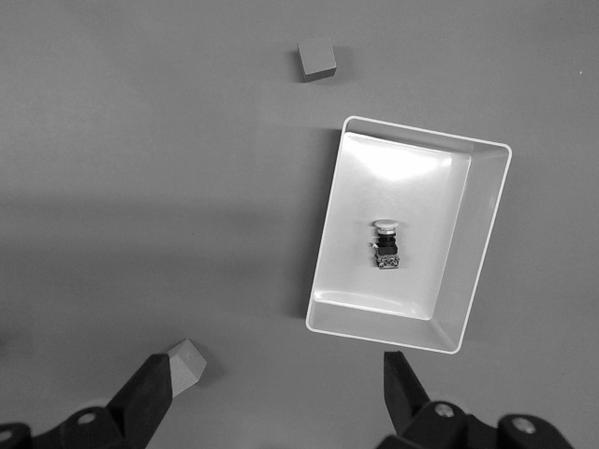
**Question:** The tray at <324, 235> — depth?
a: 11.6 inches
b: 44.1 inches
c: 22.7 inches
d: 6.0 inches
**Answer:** c

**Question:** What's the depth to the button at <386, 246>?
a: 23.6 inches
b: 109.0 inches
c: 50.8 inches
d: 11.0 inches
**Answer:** a

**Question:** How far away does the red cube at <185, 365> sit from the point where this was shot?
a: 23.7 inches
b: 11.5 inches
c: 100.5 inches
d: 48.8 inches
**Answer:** a

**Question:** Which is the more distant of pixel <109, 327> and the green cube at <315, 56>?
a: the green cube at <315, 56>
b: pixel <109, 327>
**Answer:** b

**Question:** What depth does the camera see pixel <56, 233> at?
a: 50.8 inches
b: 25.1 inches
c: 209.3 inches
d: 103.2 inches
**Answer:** b

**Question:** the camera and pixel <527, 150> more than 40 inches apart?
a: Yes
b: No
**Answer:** b

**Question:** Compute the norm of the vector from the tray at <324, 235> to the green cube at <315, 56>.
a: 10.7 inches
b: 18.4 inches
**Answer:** a

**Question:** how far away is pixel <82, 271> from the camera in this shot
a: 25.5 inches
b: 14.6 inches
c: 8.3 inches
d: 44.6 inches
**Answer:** a

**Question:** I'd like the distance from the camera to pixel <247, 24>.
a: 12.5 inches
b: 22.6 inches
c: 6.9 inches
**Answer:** b

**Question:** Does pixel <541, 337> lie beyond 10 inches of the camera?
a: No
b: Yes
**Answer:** b

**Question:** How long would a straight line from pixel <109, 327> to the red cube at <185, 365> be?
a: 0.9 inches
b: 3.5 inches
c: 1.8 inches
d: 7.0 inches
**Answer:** d

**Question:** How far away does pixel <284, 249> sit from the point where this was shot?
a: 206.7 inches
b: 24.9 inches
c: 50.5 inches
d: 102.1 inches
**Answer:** b

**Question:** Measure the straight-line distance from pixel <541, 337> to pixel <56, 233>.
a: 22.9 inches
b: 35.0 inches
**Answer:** b

